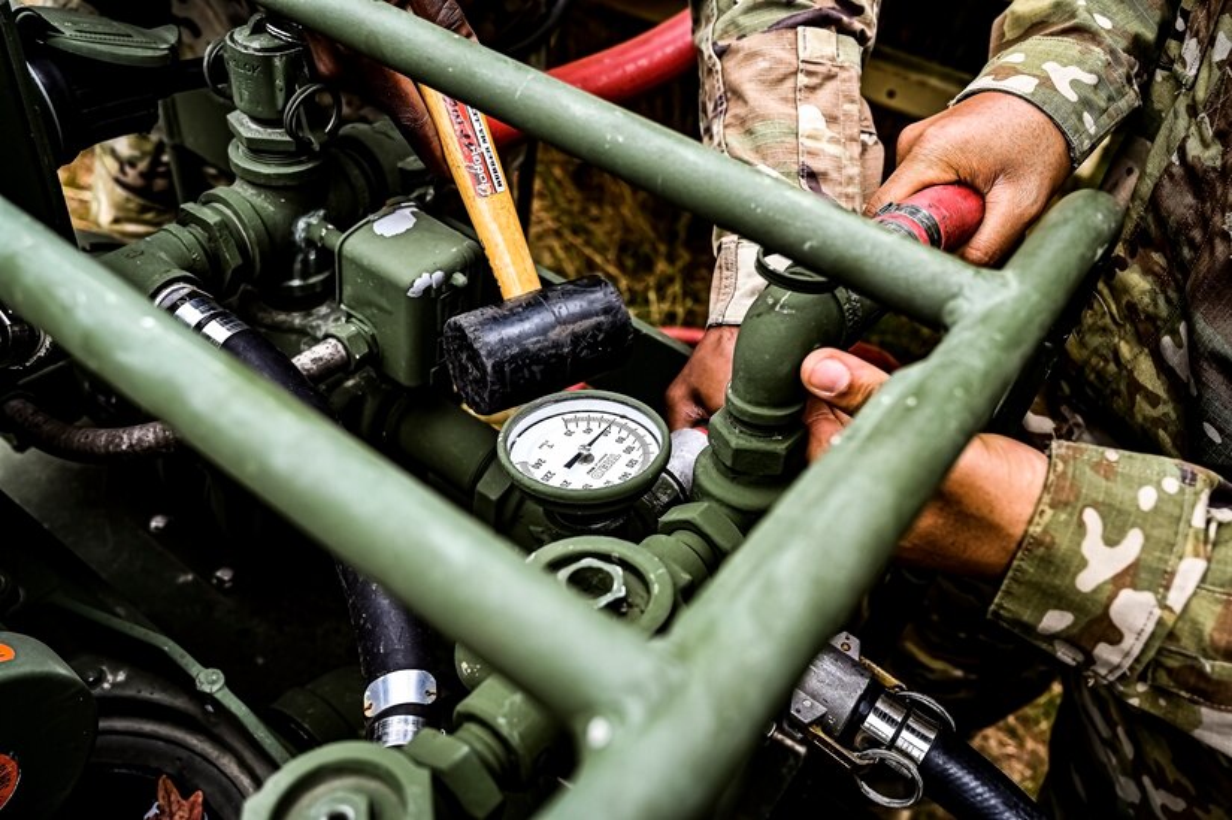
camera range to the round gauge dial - 97.9 centimeters
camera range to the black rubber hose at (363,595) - 94.2 centimeters
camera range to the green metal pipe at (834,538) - 63.3 centimeters
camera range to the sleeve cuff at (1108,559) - 94.4 centimeters
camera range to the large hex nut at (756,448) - 91.2 centimeters
